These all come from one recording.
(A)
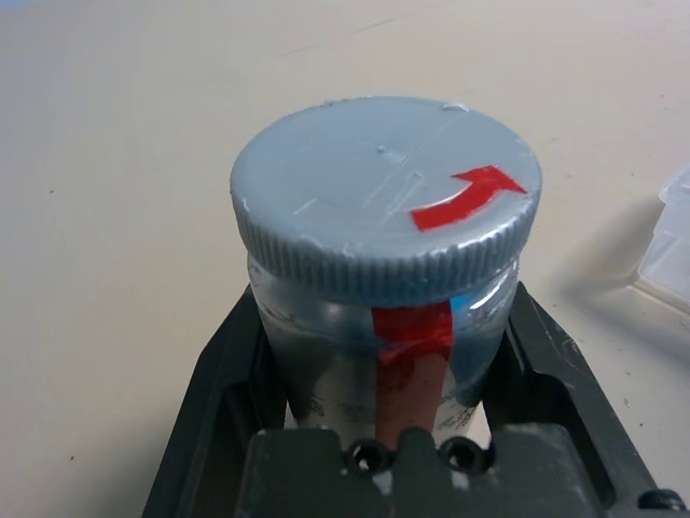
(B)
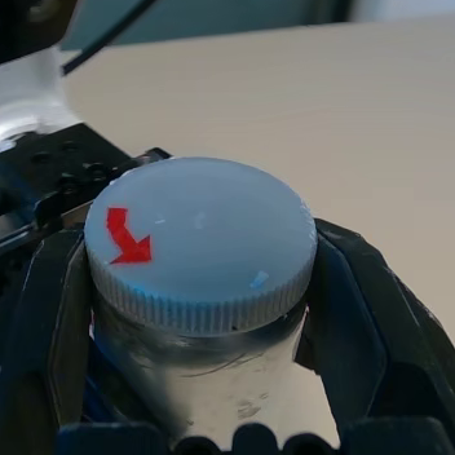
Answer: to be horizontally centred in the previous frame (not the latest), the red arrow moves left.
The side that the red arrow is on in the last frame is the left.
